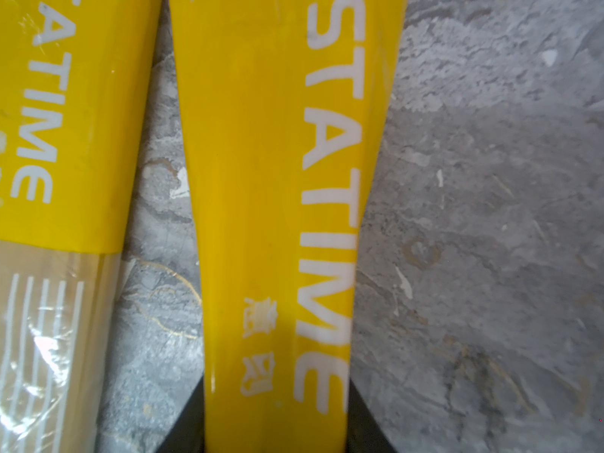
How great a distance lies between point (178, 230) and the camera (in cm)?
10.5

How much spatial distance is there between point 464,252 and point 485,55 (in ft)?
0.243

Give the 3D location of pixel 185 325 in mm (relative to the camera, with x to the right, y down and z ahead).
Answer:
(-52, 41, 106)

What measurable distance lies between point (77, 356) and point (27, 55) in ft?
0.358

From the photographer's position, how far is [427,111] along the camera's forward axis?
0.363ft

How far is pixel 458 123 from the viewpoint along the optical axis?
11.1 centimetres

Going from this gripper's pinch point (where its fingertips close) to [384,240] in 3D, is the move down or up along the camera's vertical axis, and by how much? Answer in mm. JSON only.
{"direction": "up", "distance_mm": 43}

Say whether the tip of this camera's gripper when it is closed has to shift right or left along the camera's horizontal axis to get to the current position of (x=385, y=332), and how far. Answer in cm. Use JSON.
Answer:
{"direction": "right", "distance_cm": 4.8}

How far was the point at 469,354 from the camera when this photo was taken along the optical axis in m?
0.111

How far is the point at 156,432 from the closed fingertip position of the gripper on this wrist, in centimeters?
6.4

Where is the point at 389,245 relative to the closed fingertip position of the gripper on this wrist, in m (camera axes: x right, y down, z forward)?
(0.050, -0.042, 0.016)

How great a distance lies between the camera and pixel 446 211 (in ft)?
0.364

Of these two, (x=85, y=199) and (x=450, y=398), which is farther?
(x=450, y=398)

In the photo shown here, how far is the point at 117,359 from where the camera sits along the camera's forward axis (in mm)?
106

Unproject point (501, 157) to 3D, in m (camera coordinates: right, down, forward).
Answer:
(0.077, -0.026, 0.111)

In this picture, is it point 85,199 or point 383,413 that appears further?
point 383,413

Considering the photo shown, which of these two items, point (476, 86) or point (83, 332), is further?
point (476, 86)

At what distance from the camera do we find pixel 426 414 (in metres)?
0.111

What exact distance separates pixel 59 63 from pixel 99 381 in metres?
0.120

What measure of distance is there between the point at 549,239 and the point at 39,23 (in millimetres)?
207

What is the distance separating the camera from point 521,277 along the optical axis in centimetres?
11.1

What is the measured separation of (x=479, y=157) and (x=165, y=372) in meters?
0.157

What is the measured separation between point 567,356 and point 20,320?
20.7 centimetres

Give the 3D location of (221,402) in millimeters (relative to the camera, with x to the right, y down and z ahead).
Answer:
(-19, 38, 57)

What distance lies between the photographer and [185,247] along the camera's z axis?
105 millimetres
